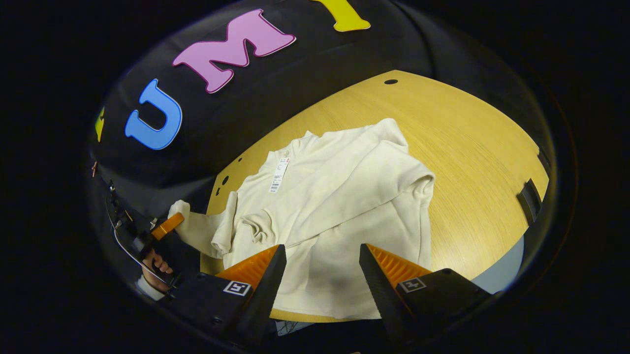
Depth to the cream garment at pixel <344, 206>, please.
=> 0.239 metres.
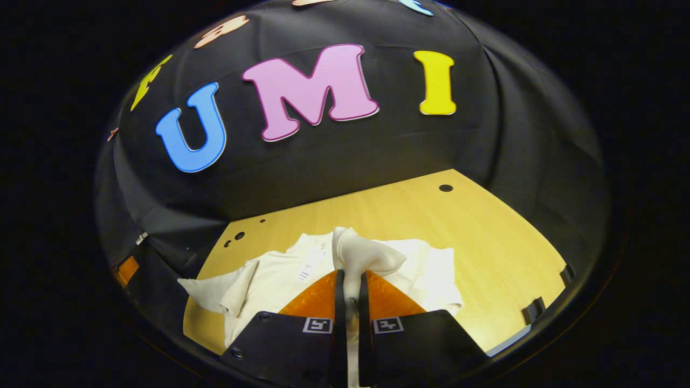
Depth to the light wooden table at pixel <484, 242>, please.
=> 0.324 metres.
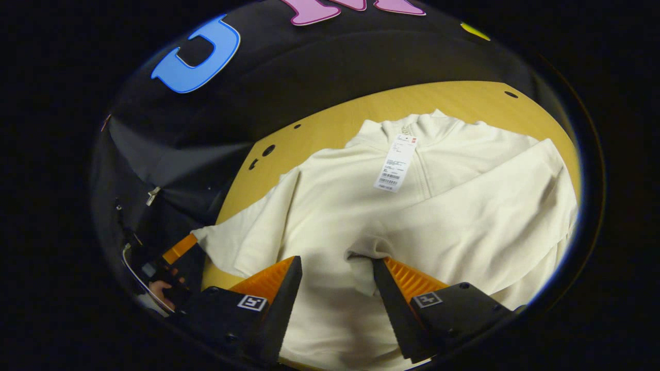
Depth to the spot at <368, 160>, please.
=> 0.263 metres.
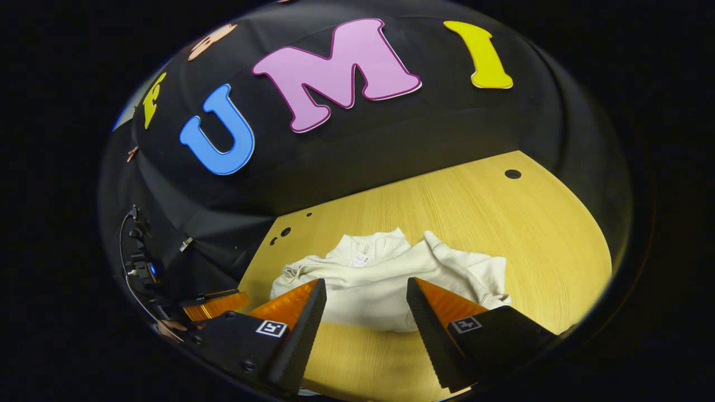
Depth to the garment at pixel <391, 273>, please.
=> 0.341 metres.
